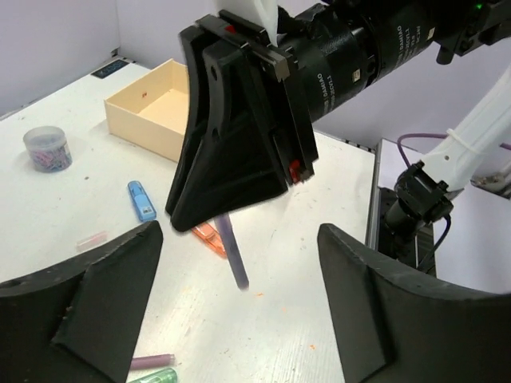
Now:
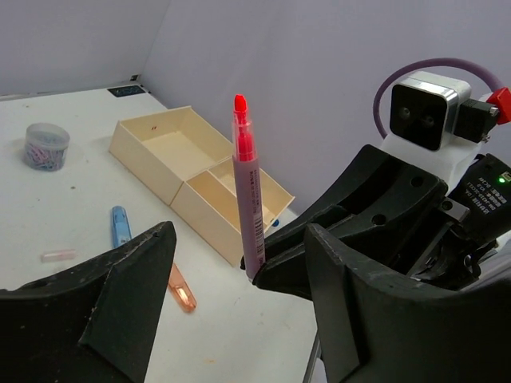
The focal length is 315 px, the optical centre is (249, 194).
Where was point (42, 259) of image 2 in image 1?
[78, 248]
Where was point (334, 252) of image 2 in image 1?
on the gripper
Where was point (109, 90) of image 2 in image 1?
[93, 74]
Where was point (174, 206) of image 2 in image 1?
hidden
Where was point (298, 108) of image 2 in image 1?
hidden
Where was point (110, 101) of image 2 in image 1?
[97, 85]
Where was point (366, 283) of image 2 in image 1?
on the gripper
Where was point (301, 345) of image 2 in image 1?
hidden
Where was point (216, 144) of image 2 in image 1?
hidden
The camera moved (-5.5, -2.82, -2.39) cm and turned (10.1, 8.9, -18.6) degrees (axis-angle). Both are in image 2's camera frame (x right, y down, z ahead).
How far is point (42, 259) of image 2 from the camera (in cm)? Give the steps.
Same point in image 1: (78, 248)
Lens distortion: small
Corrected for the turn = (78, 248) rotated by (-10.1, -8.9, 18.6) degrees = (-18, 240)
Shift in x = -18 - 42 = -60 px
Pixels from centre = -18 - 249 = -267 px
Depth = (focal length × move right - pixels from centre × move ahead) / shift = (315 × (-5.5) - (-267) × (-2.39)) / (-60) = (-1732.5 - 638.13) / (-60) = -2370.63 / (-60) = 39.5 cm
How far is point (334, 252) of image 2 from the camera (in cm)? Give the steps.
Same point in image 1: it moves with the camera, so can't triangulate
Depth ≈ 10.3 cm
